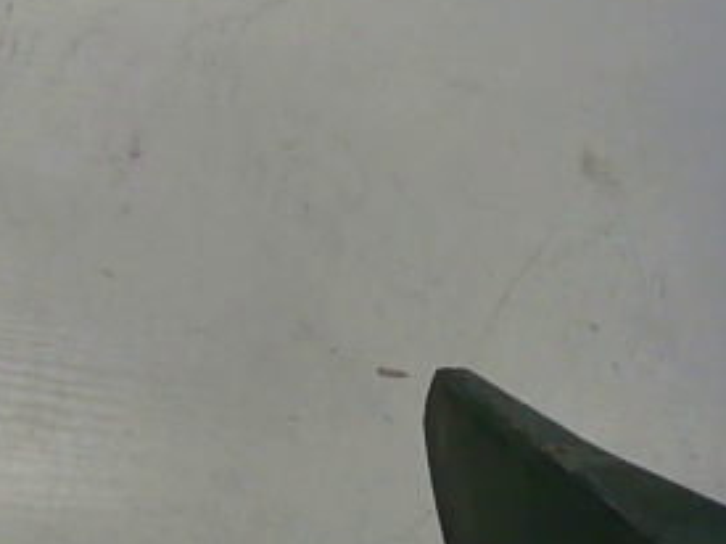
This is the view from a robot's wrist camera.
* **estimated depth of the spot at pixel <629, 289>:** 17.3 inches
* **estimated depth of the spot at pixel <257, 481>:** 14.1 inches
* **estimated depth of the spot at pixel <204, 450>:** 13.9 inches
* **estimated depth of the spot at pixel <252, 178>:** 15.0 inches
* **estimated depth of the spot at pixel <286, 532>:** 14.1 inches
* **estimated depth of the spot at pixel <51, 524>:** 12.8 inches
